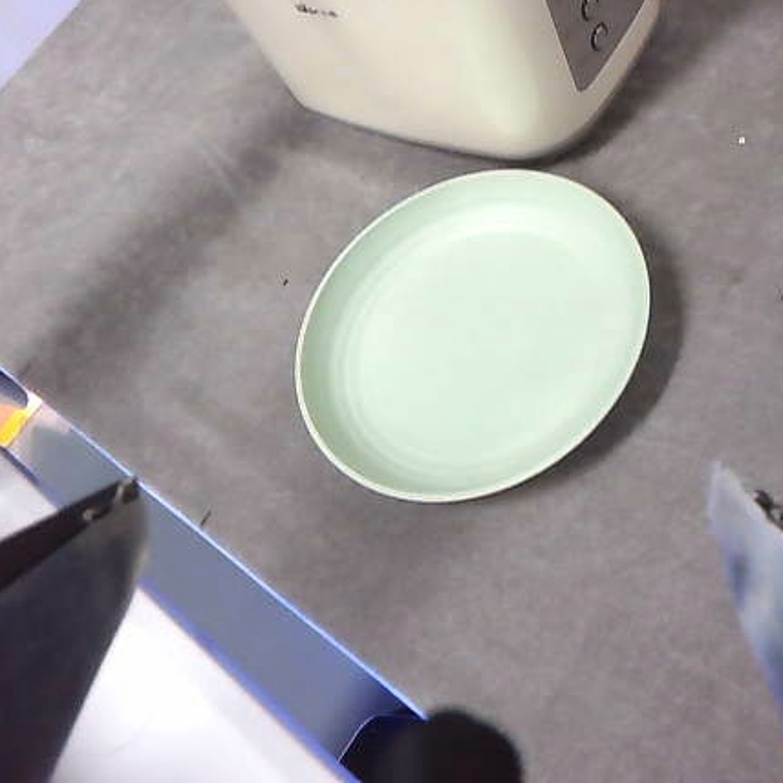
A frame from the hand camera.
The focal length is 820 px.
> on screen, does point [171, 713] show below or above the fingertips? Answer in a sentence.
In the photo, point [171, 713] is below the fingertips.
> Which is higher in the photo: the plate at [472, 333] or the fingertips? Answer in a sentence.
In the photo, the plate at [472, 333] appears higher than the fingertips.
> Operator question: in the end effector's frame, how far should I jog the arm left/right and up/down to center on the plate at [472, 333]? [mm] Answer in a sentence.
Move the gripper 21 millimetres to the right and 89 millimetres down.
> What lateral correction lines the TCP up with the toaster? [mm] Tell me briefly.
17 millimetres to the right.
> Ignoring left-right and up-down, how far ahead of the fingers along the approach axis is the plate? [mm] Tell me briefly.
312 millimetres forward.
